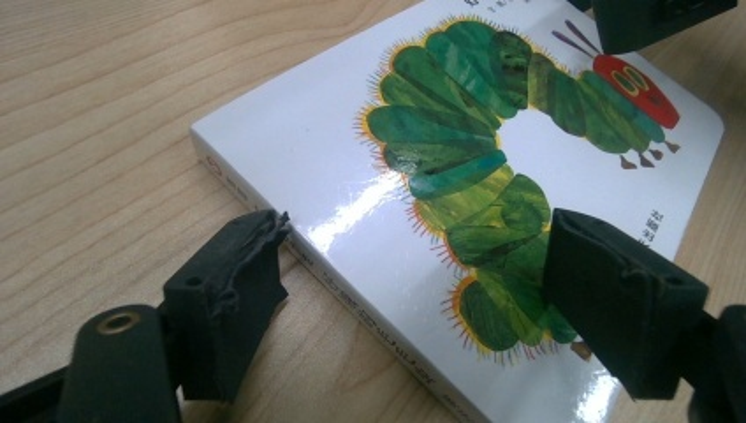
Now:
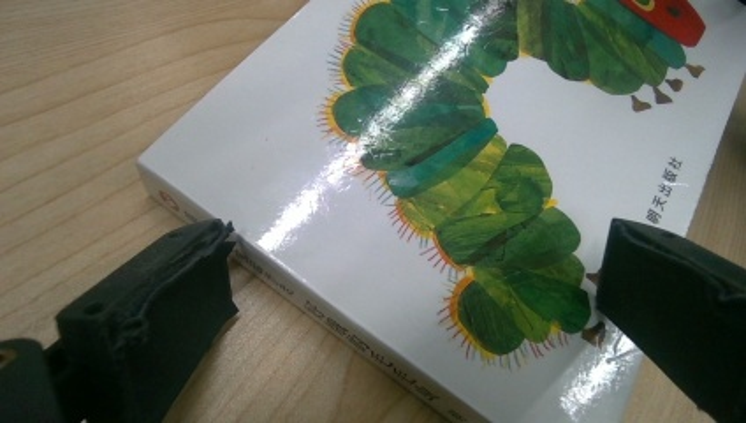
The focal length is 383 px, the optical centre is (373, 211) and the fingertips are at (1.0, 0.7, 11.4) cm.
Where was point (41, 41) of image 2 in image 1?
[87, 14]
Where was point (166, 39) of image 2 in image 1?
[197, 10]
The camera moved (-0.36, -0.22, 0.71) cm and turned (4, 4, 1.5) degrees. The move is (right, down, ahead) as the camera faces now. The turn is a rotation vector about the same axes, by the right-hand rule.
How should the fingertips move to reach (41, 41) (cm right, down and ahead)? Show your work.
In image 1: (87, 14)
Lens distortion: small
Without the rotation = (87, 14) rotated by (-4, -4, -1.5) degrees = (49, 45)
Parallax in x = 49 − 41 = 8 px, too small to triangulate
Depth ≈ 12.2 cm
Right of the camera ≈ -10.7 cm
Down from the camera ≈ -5.5 cm
Offset = (right, down, depth) − fingertips = (-10.7, -5.5, 12.2) − (1.0, 0.7, 11.4) = (-11.7, -6.2, 0.8) cm
Between the fingers? no
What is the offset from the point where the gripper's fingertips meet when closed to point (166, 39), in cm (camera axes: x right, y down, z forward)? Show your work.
In image 1: (197, 10)
Lens distortion: small
Without the rotation = (197, 10) rotated by (-4, -4, -1.5) degrees = (165, 42)
Parallax in y = 42 − 39 = 3 px, too small to triangulate
Depth ≈ 13.8 cm
Right of the camera ≈ -7.6 cm
Down from the camera ≈ -6.3 cm
Offset = (right, down, depth) − fingertips = (-7.6, -6.3, 13.8) − (1.0, 0.7, 11.4) = (-8.6, -7.0, 2.4) cm
Between the fingers? no
